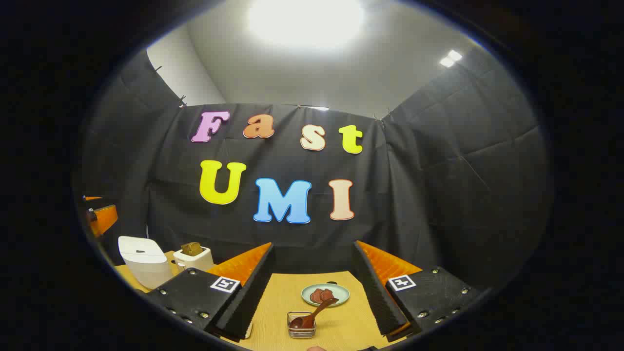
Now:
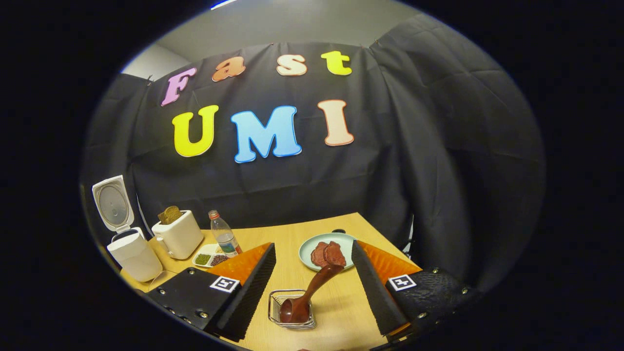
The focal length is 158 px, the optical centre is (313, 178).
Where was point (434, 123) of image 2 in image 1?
[421, 204]
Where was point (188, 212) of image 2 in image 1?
[207, 250]
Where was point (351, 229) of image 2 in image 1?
[342, 282]
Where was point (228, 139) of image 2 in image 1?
[251, 198]
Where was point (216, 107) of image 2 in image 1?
[244, 166]
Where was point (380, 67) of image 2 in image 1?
[387, 145]
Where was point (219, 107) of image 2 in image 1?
[247, 166]
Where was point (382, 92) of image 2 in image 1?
[384, 173]
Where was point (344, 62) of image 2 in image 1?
[357, 139]
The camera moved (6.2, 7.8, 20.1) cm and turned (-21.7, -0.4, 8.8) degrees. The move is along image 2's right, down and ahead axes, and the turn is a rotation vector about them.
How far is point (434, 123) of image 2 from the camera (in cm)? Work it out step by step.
In image 1: (421, 204)
Lens distortion: too large to triangulate
Depth ≈ 53.6 cm
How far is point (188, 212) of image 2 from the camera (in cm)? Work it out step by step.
In image 1: (207, 250)
Lens distortion: too large to triangulate
Depth ≈ 50.5 cm
